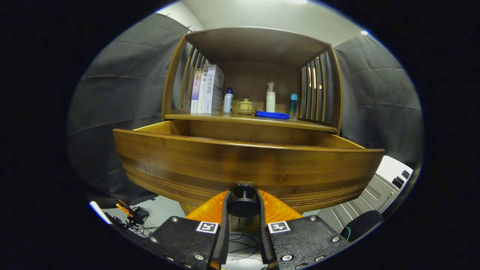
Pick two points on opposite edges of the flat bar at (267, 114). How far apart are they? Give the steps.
Actual size ≈ 14.5 cm
Opposite edges: (255, 113), (290, 117)
Size in pixels = √((290 - 255)² + (117 - 113)²) = 35 px
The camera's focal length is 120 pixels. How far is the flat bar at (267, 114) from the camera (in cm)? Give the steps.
Depth = focal length · actual size / size in pixels = 120 · 14.5 / 35 = 49.7 cm
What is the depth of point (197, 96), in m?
0.466
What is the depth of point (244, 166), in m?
0.145
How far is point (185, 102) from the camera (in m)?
0.441
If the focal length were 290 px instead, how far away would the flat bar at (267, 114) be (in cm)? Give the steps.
Depth = focal length · actual size / size in pixels = 290 · 14.5 / 35 = 120.1 cm
